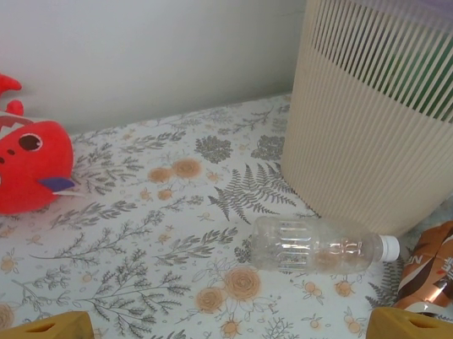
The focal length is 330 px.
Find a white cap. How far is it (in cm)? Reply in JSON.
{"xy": [390, 244], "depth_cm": 37.1}
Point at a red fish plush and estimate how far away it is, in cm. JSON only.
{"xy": [15, 158], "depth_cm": 36.5}
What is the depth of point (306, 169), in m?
0.423
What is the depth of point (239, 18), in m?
0.534
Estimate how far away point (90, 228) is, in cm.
41.4
